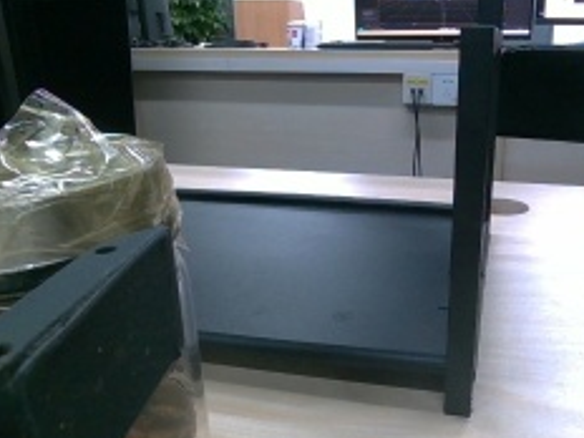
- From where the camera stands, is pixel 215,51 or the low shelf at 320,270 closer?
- the low shelf at 320,270
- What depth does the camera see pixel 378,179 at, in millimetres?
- 624 millimetres
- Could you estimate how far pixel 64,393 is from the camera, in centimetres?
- 6.6 centimetres
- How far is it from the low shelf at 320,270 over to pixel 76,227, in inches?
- 9.2 inches
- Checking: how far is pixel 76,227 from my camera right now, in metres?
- 0.135 metres
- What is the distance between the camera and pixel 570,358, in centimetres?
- 26.9 centimetres
